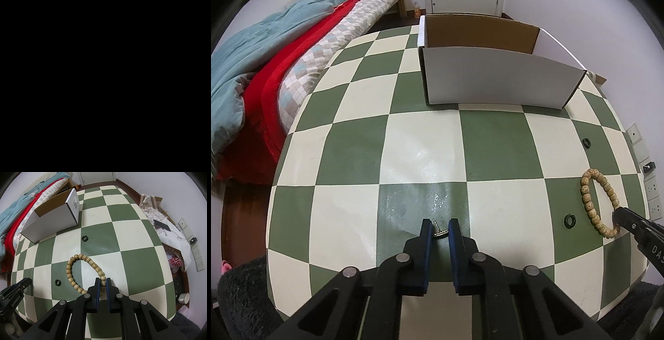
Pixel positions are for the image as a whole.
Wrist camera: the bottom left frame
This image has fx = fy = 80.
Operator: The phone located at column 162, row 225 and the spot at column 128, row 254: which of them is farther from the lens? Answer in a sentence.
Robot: Between the phone located at column 162, row 225 and the spot at column 128, row 254, the greater distance from the camera belongs to the phone located at column 162, row 225.
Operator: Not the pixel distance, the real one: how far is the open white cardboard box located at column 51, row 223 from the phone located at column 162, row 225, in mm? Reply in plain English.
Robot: Straight-line distance, the open white cardboard box located at column 51, row 223 to the phone located at column 162, row 225: 653 mm.
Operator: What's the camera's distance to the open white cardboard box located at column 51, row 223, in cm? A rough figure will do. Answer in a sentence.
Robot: Along the camera's viewing axis, the open white cardboard box located at column 51, row 223 is 15 cm out.
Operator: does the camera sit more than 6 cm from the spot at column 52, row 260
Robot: Yes
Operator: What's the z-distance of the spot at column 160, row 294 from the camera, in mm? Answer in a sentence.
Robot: The range from the camera to the spot at column 160, row 294 is 107 mm.
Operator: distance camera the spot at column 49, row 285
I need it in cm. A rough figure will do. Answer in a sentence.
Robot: In camera coordinates, the spot at column 49, row 285 has a depth of 14 cm.
